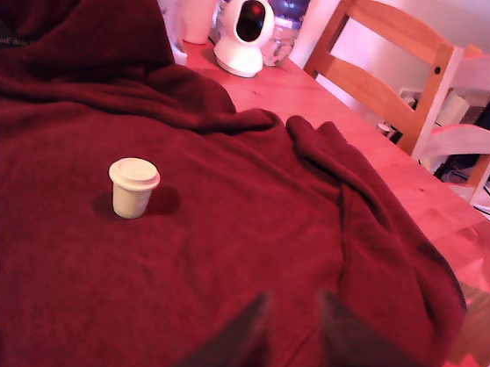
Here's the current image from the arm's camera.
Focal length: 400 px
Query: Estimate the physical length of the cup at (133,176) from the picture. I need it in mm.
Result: 47 millimetres
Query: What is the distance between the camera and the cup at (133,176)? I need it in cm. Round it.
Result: 30 centimetres
